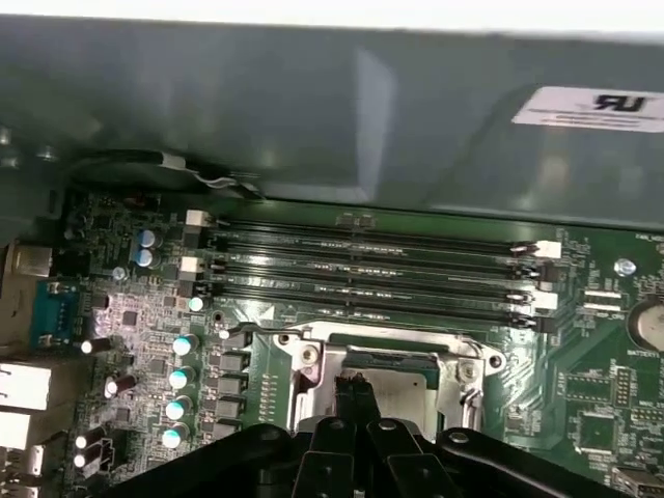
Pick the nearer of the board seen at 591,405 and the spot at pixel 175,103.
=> The spot at pixel 175,103 is nearer.
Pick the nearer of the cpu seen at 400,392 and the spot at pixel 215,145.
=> The spot at pixel 215,145 is nearer.
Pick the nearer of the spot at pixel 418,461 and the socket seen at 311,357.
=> The spot at pixel 418,461 is nearer.
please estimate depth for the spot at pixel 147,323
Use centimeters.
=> Approximately 20 centimeters.
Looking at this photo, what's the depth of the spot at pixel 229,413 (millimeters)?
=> Maybe 184 millimeters.
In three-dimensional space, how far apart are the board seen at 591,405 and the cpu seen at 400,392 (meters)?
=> Best guess: 0.08 meters.
